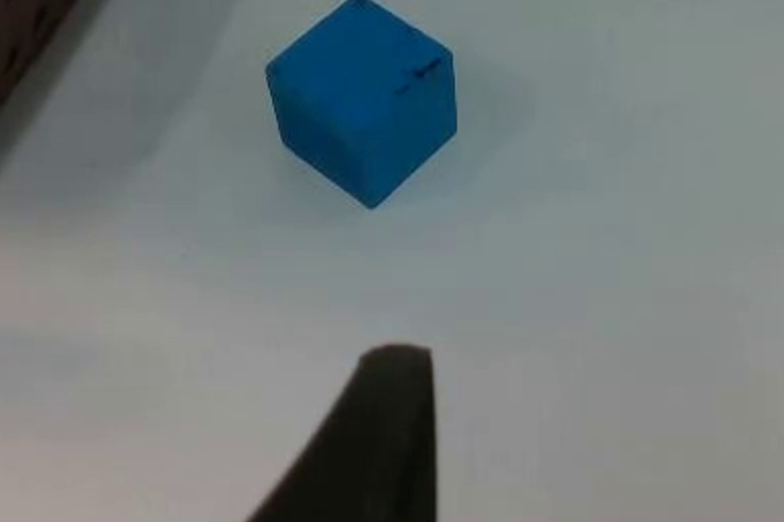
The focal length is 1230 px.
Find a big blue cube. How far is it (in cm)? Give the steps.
Pixel: (364, 98)
Opposite edges: (303, 34), (427, 158)
Apparent size = √((427 − 303)² + (158 − 34)²) = 175 px
Actual size ≈ 6.7 cm
Depth = focal length × actual size ÷ apparent size = 1230 × 6.7 ÷ 175 = 47.1 cm
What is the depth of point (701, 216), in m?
0.46
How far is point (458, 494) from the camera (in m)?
0.40
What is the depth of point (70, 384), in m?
0.42
